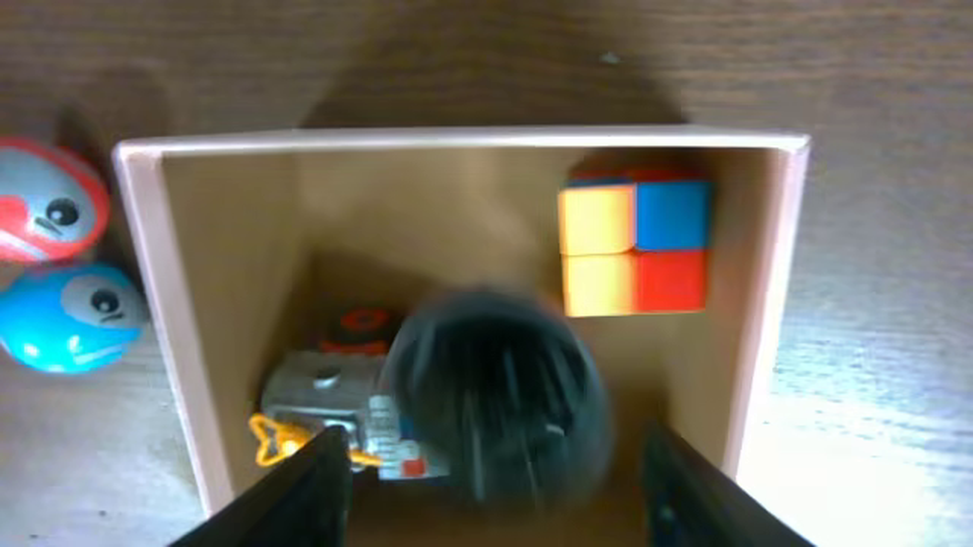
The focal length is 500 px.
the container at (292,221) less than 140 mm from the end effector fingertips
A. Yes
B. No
B
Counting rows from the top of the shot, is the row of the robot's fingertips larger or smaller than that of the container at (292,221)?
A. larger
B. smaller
A
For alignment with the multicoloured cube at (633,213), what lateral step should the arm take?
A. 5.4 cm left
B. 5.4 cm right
B
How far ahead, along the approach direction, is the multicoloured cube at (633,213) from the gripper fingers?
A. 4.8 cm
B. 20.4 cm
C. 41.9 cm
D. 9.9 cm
D
